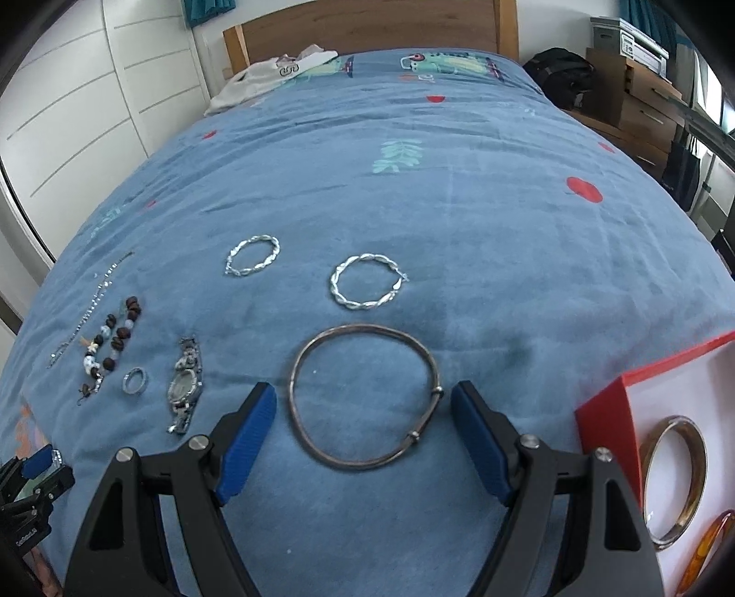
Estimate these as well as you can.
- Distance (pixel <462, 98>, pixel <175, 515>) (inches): 27.8
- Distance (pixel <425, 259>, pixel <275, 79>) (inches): 46.6
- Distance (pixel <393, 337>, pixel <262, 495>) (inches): 3.7
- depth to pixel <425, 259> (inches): 6.4
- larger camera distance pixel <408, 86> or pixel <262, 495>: pixel <408, 86>
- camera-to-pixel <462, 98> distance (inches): 17.3
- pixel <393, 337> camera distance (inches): 5.2
